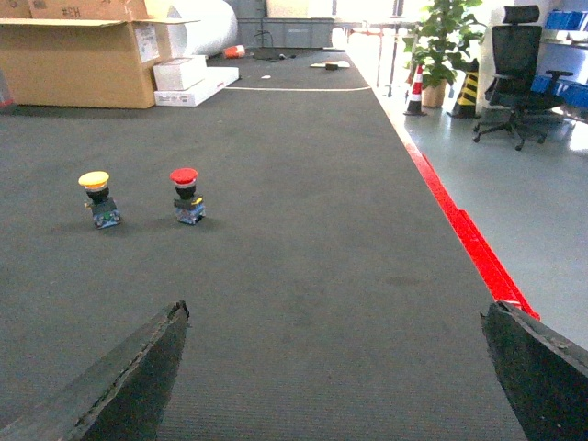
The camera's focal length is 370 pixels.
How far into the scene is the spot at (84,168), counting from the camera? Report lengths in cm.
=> Its depth is about 75.9 cm.
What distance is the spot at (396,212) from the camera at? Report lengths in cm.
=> I'd estimate 61.2 cm.
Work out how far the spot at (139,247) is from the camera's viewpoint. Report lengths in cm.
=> I'd say 51.1 cm.
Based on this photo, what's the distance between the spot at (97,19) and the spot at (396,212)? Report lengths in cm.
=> ~104.8 cm
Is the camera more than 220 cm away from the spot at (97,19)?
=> no
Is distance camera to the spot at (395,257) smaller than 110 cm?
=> yes
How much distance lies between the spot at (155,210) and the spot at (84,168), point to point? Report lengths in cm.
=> Roughly 28.0 cm.
